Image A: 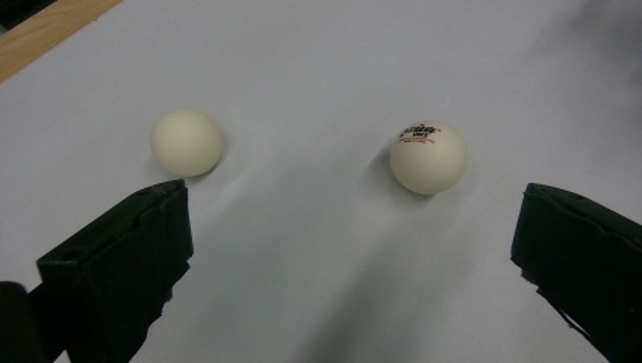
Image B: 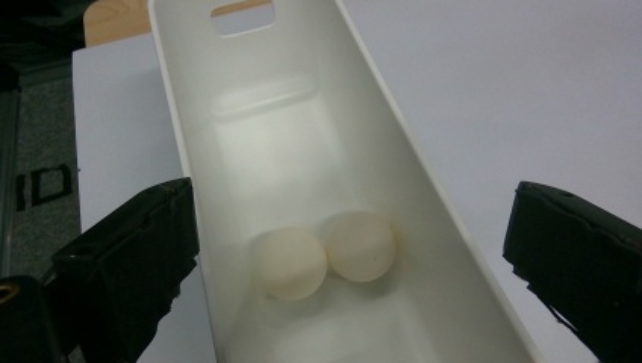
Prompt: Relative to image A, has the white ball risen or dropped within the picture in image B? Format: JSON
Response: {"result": "dropped"}

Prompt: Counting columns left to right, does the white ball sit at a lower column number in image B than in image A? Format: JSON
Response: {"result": "yes"}

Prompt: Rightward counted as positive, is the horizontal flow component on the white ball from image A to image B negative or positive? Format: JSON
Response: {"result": "negative"}

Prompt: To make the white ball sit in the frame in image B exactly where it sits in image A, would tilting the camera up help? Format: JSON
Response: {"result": "no"}

